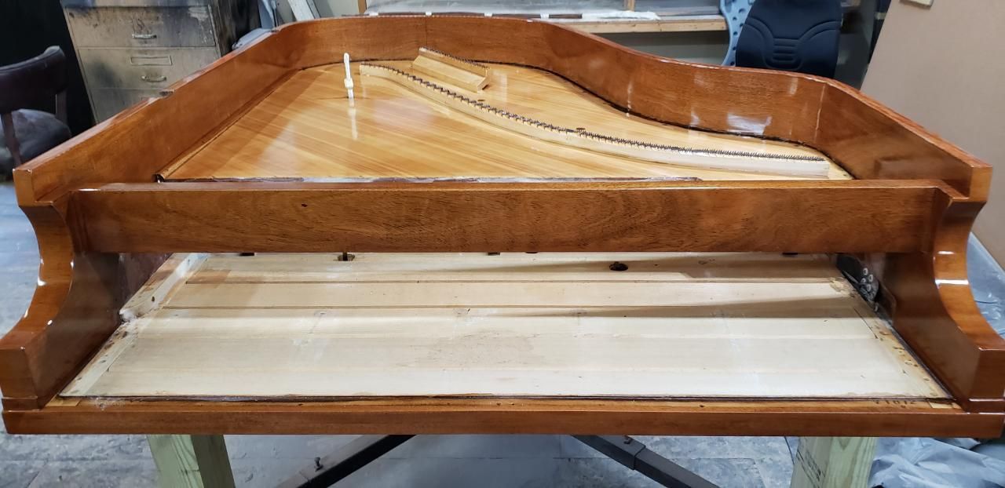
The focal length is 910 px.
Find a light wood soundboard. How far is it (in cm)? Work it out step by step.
Location: (442, 136)
Edge pixels: (161, 172), (849, 176)
Apparent size = √((849 - 161)² + (176 - 172)²) = 688 px
Actual size ≈ 139.2 cm
Depth = focal length × actual size / apparent size = 910 × 139.2 / 688 = 184.1 cm
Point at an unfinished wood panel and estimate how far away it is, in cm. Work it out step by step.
Location: (509, 331)
Edge pixels: (81, 373), (889, 331)
Apparent size = √((889 - 81)² + (373 - 331)²) = 809 px
Actual size ≈ 119.4 cm
Depth = focal length × actual size / apparent size = 910 × 119.4 / 809 = 134.3 cm
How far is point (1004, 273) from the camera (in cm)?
229.6
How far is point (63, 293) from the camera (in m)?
1.216
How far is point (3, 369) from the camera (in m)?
1.156
